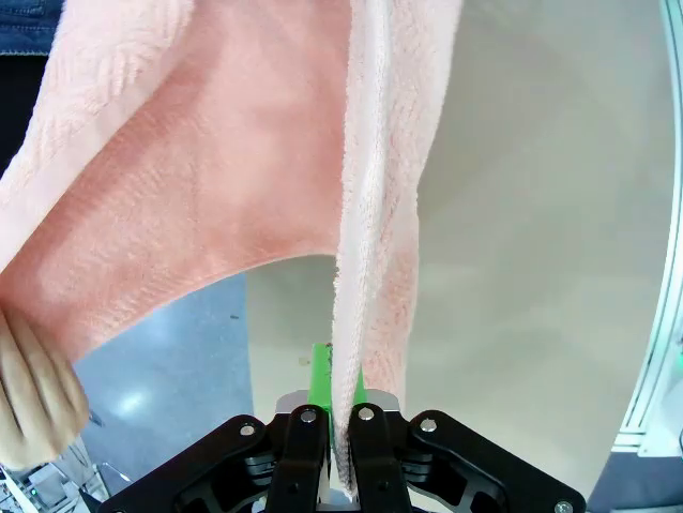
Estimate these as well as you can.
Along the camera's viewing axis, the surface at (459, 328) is 488 millimetres out.
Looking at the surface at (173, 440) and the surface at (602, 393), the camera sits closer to the surface at (602, 393).
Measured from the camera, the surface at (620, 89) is 354 millimetres away.
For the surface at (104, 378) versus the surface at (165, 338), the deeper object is the surface at (104, 378).
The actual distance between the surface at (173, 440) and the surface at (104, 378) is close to 710 millimetres.
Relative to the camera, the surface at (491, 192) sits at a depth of 442 millimetres.
